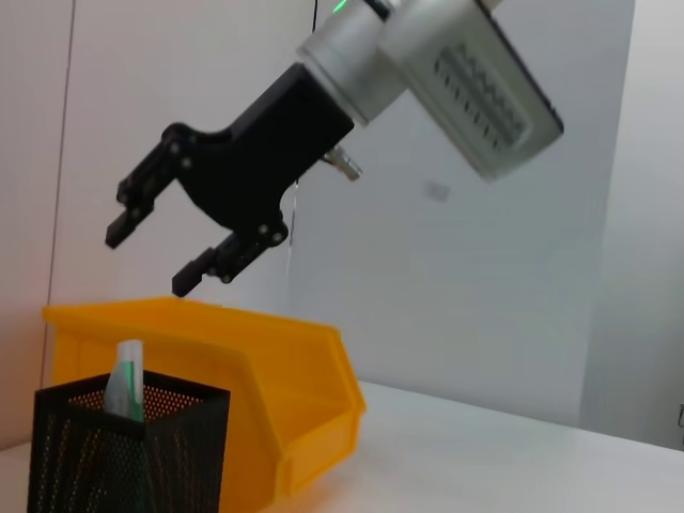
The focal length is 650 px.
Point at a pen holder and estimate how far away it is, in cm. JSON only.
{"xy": [98, 462], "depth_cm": 31.0}
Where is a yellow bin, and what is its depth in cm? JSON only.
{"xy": [297, 406], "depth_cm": 53.4}
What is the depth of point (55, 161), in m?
0.538
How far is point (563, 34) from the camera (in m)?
0.767
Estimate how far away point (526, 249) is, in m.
0.788
